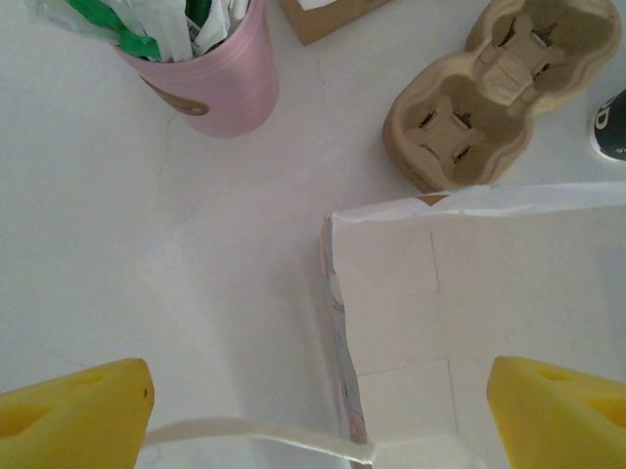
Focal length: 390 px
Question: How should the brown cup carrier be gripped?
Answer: Grip it gently by its rim so the molded cardboard doesn't crush.

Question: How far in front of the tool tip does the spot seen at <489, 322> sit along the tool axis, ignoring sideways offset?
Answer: Looks like 235 mm.

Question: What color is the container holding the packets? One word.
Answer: Pink

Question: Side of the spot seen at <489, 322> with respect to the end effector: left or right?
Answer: That's right.

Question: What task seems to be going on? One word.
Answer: Tidying

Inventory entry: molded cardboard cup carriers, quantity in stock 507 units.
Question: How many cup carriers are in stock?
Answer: There are 507 units in stock.

